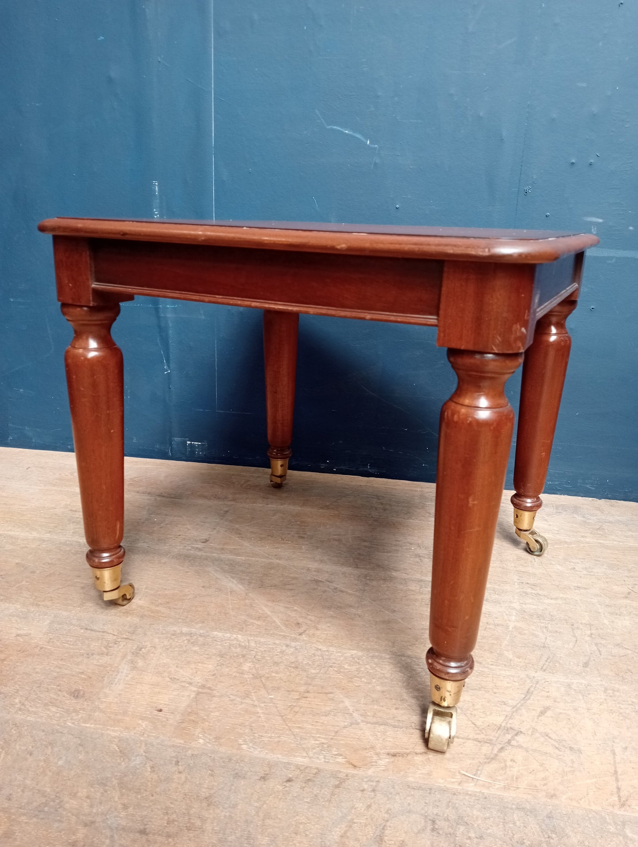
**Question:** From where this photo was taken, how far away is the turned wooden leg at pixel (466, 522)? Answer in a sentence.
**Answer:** From the viewpoint of this photo, the turned wooden leg at pixel (466, 522) is 922 mm away.

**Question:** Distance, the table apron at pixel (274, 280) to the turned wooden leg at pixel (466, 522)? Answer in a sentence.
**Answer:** distance from the table apron at pixel (274, 280) to the turned wooden leg at pixel (466, 522) is roughly 320 mm

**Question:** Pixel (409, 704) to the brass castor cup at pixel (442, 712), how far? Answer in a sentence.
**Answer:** The 3D distance between pixel (409, 704) and the brass castor cup at pixel (442, 712) comes to 61 mm.

